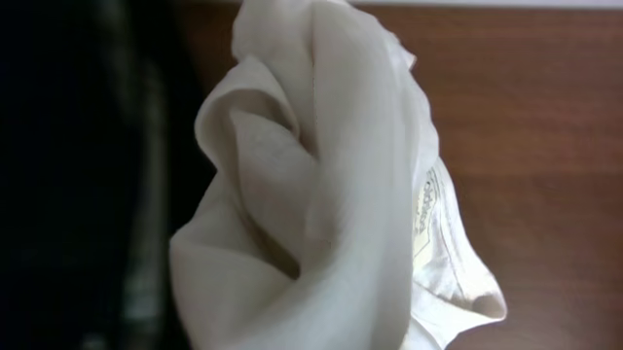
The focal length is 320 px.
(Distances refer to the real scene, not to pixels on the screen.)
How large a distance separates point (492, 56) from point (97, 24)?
30.0 cm

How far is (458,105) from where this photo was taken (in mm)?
259

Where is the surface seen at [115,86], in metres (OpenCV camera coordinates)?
(-0.120, -0.055, 0.191)

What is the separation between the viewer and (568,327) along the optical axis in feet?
0.768

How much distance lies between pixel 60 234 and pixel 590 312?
0.358 m

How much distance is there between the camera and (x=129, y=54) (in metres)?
0.209

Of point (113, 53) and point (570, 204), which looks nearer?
point (113, 53)

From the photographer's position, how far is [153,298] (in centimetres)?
18.4

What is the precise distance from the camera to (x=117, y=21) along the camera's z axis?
0.214m

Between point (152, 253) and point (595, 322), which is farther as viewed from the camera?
point (595, 322)

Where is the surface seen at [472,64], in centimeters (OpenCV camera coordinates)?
(13.5, -9.4, 26.6)

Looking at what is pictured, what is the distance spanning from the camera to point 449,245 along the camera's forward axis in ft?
0.526

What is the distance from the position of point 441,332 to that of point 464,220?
103 millimetres

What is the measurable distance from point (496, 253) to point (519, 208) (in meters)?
0.041

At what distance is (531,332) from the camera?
232 mm

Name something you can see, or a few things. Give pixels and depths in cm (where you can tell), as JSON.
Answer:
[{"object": "white T-shirt", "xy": [331, 194]}, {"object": "table", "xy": [531, 116], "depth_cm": 26.0}, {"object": "black clothes", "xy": [79, 175], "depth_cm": 17.2}]

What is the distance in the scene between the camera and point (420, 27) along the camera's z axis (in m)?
0.269
